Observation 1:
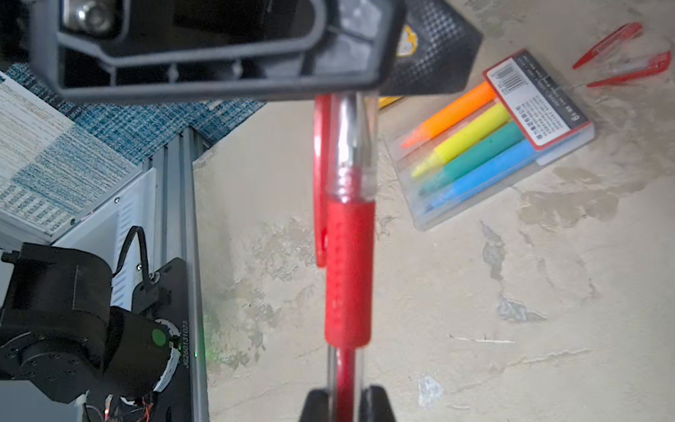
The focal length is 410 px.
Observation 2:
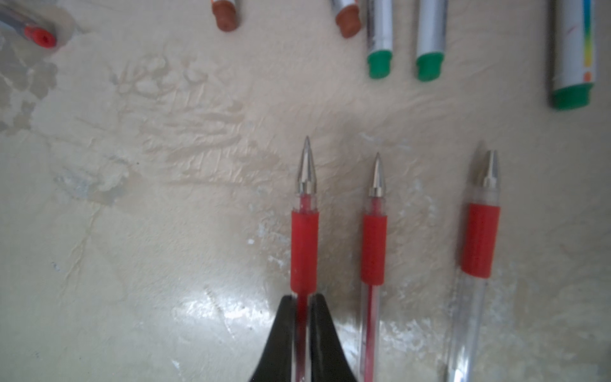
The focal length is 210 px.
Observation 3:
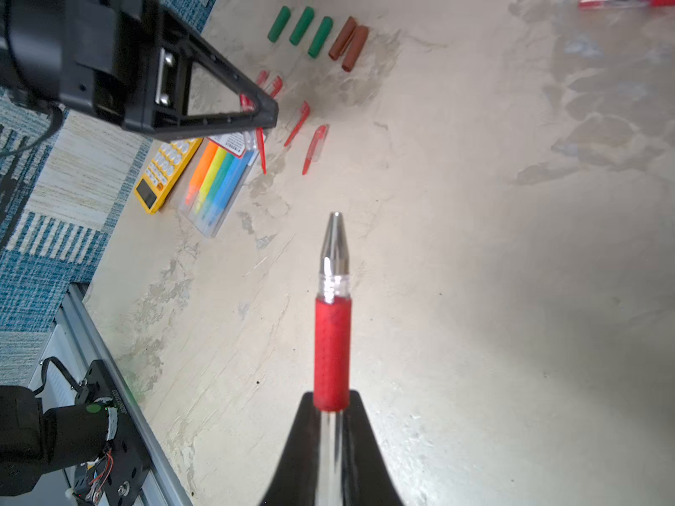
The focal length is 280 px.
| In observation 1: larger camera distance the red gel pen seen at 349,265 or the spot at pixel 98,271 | the spot at pixel 98,271 |
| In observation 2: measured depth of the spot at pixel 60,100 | 11.8 cm |
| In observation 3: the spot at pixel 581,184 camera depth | 18.5 cm |
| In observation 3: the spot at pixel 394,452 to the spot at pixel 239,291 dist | 20.7 cm |
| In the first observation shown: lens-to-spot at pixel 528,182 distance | 29.6 cm |
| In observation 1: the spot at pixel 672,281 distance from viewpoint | 22.8 cm |
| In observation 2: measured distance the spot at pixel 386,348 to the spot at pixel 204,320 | 9.6 cm |
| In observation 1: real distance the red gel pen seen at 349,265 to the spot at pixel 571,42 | 33.7 cm |
